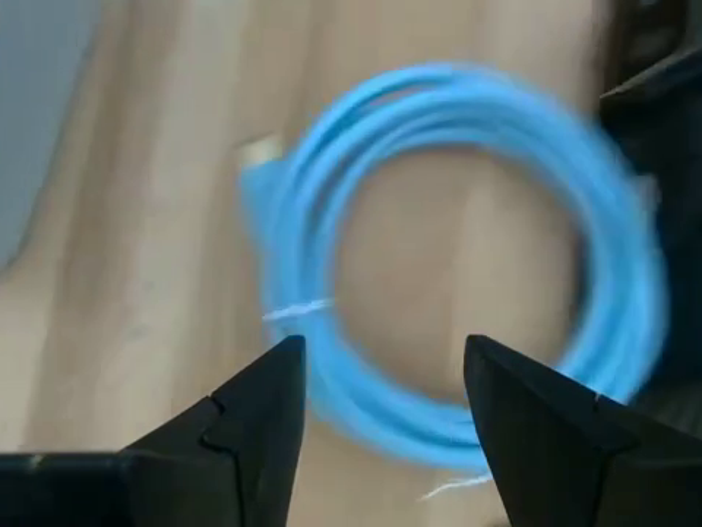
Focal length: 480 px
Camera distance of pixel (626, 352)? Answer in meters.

The range from the camera to pixel (626, 352) is 0.160 meters.

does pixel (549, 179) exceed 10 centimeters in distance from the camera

yes

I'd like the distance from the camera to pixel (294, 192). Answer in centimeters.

The distance between the lens and pixel (294, 192) is 14.8 centimeters.

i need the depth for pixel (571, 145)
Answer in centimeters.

Pixel (571, 145) sits 16.0 centimeters from the camera.

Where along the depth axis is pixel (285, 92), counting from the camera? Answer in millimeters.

From where the picture was taken, pixel (285, 92) is about 175 millimeters away.

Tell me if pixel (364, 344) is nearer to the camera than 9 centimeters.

no

